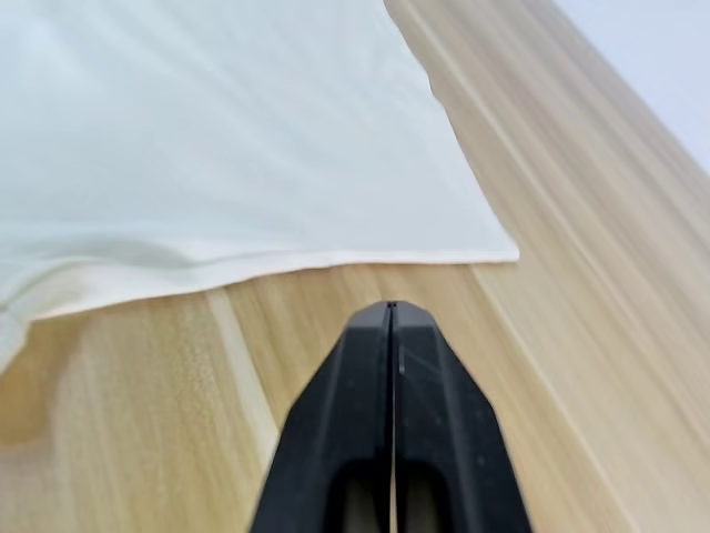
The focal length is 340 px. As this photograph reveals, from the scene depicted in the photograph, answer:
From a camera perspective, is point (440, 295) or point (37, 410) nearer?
point (37, 410)

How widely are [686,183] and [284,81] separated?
555 mm

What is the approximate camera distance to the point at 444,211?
0.237 metres

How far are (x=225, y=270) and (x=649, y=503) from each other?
0.878ft

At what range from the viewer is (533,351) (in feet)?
0.687

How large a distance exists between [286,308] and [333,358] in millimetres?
88

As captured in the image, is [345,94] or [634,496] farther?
[345,94]

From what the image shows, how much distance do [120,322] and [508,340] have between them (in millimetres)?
196

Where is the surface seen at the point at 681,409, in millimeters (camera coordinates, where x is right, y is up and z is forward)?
(240, -93, 250)

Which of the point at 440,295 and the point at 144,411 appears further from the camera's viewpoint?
the point at 440,295

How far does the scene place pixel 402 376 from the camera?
0.066 metres

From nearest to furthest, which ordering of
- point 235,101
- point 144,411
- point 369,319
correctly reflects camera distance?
1. point 369,319
2. point 144,411
3. point 235,101

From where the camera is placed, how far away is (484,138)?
0.315 m

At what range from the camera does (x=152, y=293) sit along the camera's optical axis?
130 mm

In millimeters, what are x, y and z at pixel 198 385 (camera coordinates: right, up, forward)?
(-61, -37, 125)

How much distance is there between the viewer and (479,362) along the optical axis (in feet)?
0.616

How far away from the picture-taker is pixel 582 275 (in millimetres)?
277

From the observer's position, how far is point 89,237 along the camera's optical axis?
0.129 metres

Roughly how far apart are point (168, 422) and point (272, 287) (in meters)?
0.066

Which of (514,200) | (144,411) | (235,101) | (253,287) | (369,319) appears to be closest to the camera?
(369,319)

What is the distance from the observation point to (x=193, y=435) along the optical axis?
0.384ft

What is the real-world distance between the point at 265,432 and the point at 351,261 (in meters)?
0.092

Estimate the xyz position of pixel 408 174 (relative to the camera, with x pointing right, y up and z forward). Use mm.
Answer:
(32, 79, 239)
